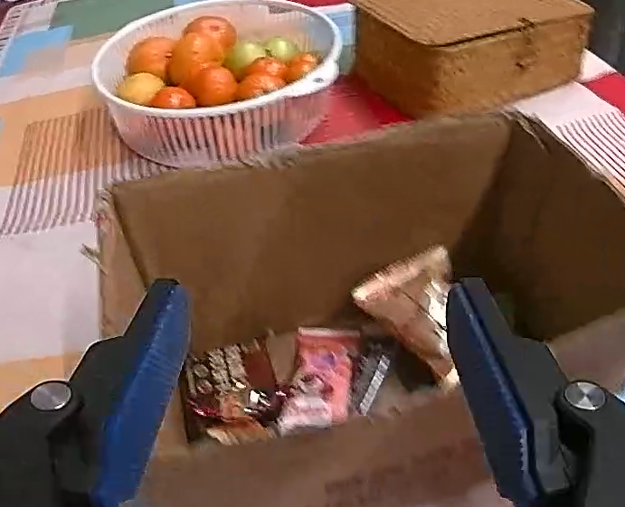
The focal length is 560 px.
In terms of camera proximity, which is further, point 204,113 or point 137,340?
point 204,113

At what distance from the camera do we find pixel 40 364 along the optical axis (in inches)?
14.18

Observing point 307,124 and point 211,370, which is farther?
point 307,124

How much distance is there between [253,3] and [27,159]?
324 millimetres

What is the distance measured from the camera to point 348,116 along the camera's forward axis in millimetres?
558

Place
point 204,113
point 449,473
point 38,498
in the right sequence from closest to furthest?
point 38,498 → point 449,473 → point 204,113

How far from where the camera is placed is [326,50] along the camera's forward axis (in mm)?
542

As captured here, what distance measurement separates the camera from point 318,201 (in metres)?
0.294

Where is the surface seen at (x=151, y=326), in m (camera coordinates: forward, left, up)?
(0.108, 0.032, -0.015)

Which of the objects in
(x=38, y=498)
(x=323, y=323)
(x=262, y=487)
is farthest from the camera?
(x=323, y=323)

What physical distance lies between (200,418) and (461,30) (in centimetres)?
41.1

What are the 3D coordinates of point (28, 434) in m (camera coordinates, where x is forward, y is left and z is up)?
(0.076, 0.044, -0.030)

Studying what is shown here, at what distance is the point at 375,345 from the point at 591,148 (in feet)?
1.063

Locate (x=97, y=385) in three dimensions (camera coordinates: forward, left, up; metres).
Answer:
(0.092, 0.037, -0.024)

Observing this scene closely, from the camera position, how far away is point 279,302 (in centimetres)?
34.2

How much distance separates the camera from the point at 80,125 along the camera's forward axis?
0.570 metres

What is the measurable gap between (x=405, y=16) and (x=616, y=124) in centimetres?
26.0

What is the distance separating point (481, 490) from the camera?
0.292 meters

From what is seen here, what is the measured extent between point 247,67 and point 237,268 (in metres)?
0.280

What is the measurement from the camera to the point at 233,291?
12.85 inches

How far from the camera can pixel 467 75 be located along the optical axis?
1.657 feet

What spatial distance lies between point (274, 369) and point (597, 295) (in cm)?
19.2
